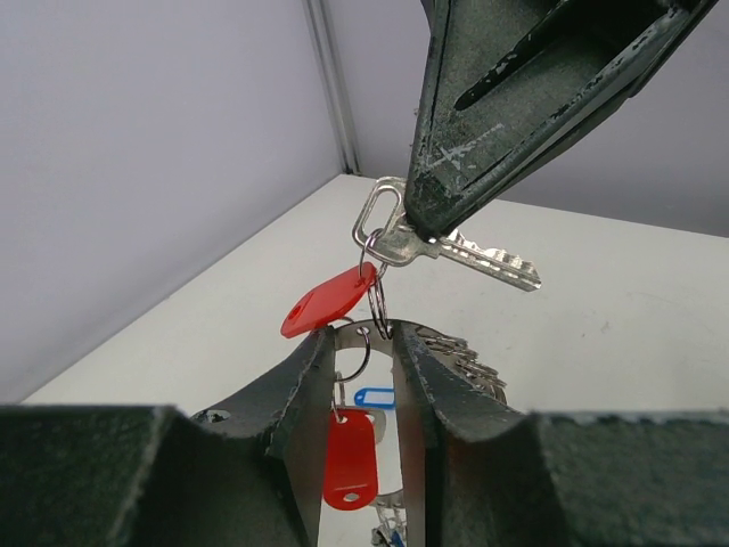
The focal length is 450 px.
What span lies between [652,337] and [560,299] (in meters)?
0.095

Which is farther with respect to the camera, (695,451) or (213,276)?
(213,276)

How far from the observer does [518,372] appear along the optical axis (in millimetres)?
428

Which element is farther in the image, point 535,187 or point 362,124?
point 362,124

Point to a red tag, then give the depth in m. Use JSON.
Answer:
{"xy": [328, 303], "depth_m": 0.149}

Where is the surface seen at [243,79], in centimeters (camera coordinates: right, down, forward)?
(-18.7, -30.5, 68.1)

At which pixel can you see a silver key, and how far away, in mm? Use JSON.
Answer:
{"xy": [461, 247], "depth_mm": 134}

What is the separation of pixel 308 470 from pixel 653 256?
557 millimetres

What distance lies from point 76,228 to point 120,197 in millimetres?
66

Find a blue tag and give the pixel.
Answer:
[373,398]

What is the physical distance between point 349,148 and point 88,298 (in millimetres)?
531

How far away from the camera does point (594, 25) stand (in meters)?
0.119

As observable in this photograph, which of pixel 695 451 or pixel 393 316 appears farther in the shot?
pixel 393 316

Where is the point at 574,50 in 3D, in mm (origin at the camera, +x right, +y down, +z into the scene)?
(57, -62, 120)

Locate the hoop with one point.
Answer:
[346,332]

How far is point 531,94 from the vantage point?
0.395ft

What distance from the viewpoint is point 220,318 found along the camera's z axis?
58.3 cm

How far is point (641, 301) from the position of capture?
0.466m

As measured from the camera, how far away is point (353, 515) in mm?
354

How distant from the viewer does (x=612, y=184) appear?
620 millimetres

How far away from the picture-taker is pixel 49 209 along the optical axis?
52.6 centimetres
